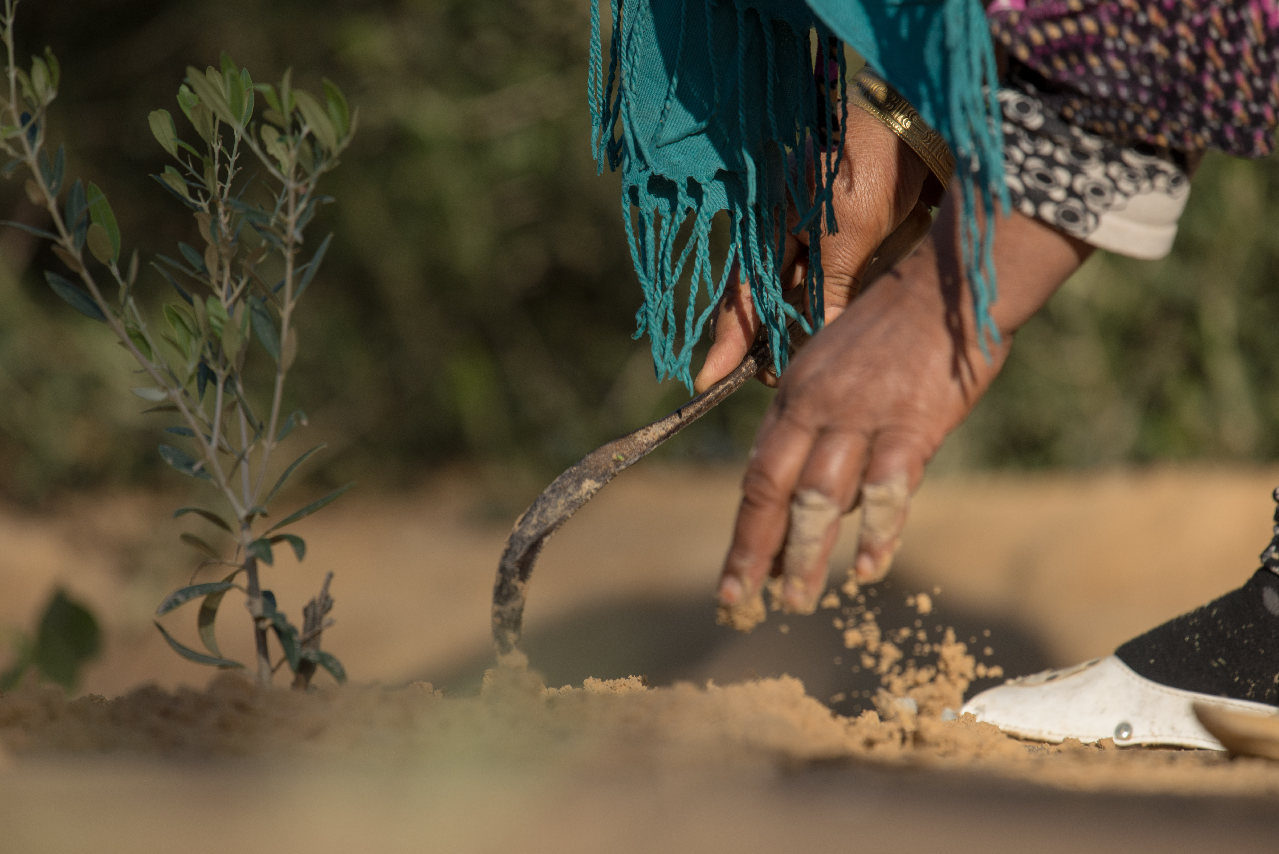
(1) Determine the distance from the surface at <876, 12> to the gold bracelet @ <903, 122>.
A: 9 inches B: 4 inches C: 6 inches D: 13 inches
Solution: B
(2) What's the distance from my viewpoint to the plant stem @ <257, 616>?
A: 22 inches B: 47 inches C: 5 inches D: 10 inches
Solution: A
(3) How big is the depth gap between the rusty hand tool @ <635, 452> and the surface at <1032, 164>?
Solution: 4 inches
